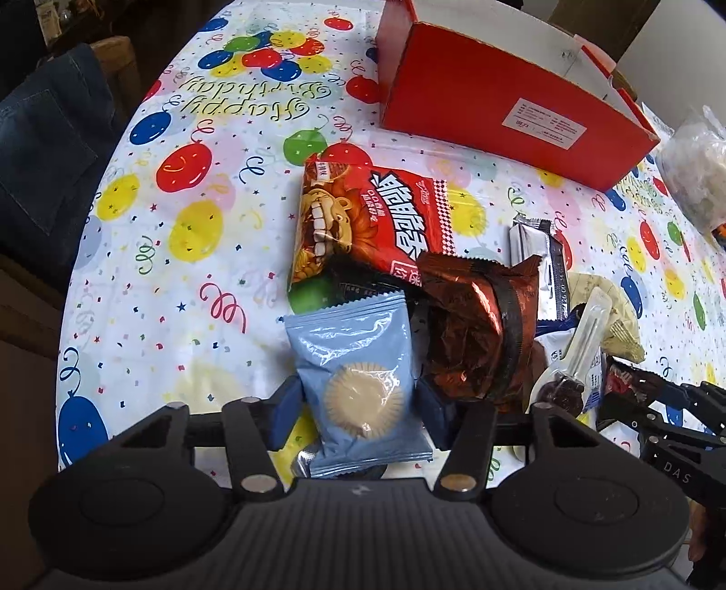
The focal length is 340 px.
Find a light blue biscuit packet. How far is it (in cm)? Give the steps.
Position in the image: (354, 357)
Edge pixels: (343, 304), (371, 466)
Size in pixels = sqrt((371 - 343)^2 + (466 - 304)^2) = 164 px
Physical size ≈ 7.7 cm
Distance = focal length * physical size / size in pixels = 340 * 7.7 / 164 = 16.0 cm
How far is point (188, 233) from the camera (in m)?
0.203
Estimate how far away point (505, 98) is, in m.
0.221
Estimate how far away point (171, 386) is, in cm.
16.8
